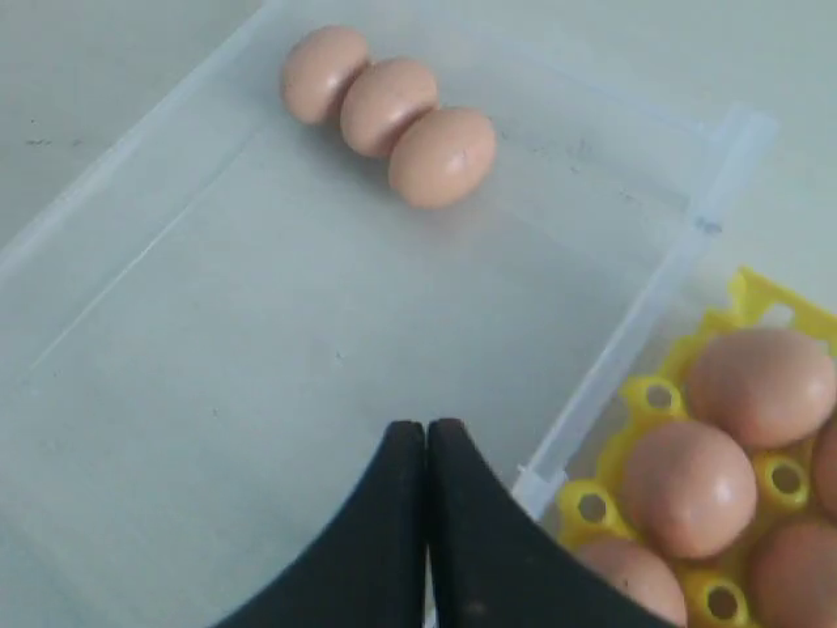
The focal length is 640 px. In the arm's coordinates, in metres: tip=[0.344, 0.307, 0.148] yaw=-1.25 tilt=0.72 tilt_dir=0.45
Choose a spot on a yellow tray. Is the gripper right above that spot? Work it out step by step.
Yellow tray: pixel (595, 503)
Where the gripper would land: (455, 505)
Offset right in the picture ≈ 0.053 m
Offset up in the picture ≈ 0.000 m
Picture right, in the arm's axes = (cos(yaw), sin(yaw)) = (cos(-1.25), sin(-1.25)) = (0.315, -0.949)
Picture up, in the arm's axes = (-sin(yaw), cos(yaw)) = (0.949, 0.315)
Move = offset right × picture right + offset up × picture up = 0.053 × (0.315, -0.949) + 0.000 × (0.949, 0.315) = (0.017, -0.050) m
Target = tip + move = (0.344, 0.307) + (0.017, -0.050) = (0.361, 0.257) m
Distance to move = √(0.017² + (-0.050)²) = 0.053 m
Lined up (within 0.02 m)? 0.053 ≥ 0.02, so no
